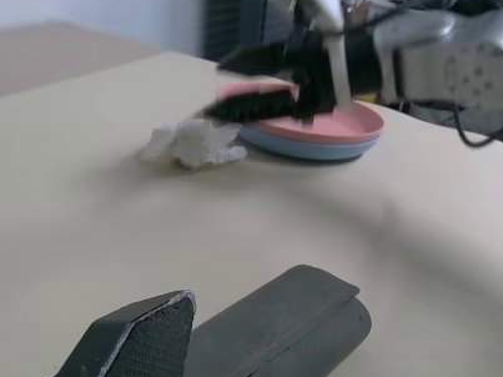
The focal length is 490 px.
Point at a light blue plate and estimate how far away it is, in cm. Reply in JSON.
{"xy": [295, 147], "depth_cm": 51.4}
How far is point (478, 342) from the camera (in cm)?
32.1
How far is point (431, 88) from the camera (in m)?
0.35
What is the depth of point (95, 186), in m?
0.41
